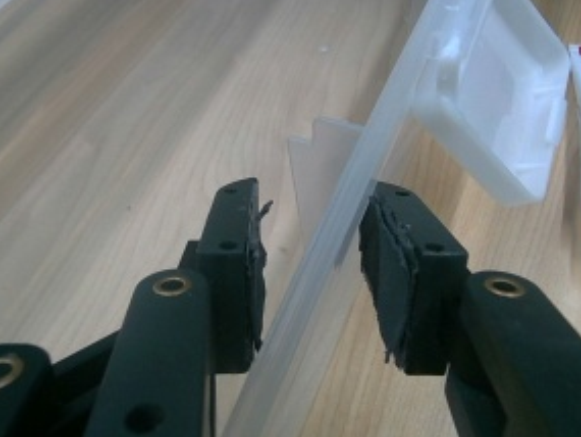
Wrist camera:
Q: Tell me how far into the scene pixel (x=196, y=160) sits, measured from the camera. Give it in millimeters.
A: About 223 mm from the camera.
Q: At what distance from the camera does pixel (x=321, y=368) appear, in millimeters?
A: Somewhere near 163 mm.
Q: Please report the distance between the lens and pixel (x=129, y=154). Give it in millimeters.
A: Maybe 230 mm.
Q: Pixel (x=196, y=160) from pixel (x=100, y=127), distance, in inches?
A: About 2.5 in, straight-line.
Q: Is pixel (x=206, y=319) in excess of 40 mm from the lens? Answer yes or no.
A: Yes
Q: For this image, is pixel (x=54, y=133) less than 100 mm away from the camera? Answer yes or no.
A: No
